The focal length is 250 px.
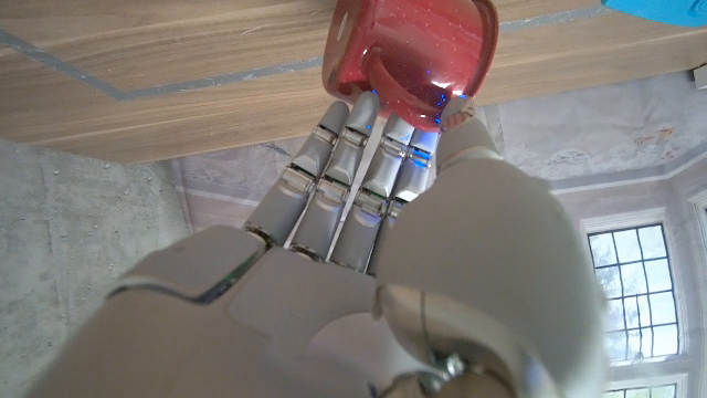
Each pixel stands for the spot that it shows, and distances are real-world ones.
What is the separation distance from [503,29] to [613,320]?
2.038 feet

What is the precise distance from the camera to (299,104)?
40.3cm

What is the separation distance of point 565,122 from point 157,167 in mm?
990

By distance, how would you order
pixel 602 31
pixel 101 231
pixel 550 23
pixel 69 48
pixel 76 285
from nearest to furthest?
1. pixel 69 48
2. pixel 550 23
3. pixel 602 31
4. pixel 76 285
5. pixel 101 231

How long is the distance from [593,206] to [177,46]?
0.770 meters

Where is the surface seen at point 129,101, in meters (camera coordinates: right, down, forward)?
(-0.294, -0.127, 0.316)

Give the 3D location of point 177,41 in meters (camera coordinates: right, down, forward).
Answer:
(-0.175, -0.149, 0.238)

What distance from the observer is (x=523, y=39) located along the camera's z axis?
33.4 centimetres

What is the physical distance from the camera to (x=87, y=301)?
0.435 meters

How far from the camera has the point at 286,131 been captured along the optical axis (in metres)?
0.508

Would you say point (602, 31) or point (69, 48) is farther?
point (602, 31)

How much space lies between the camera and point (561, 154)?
21.56 inches

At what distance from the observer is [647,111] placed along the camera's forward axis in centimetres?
54.5

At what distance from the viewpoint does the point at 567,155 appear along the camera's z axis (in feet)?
1.794

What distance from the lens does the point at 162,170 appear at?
64.9 centimetres

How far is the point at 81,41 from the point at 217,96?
133 millimetres

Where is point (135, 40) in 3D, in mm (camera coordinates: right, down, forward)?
(-207, -144, 228)

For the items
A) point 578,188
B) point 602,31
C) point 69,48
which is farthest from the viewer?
point 578,188

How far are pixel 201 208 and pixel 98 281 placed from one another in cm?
20.6

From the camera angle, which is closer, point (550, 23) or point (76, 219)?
point (550, 23)

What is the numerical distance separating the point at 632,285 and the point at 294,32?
79.0 cm

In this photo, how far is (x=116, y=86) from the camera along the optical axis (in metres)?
0.286

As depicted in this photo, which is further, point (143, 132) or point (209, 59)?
point (143, 132)
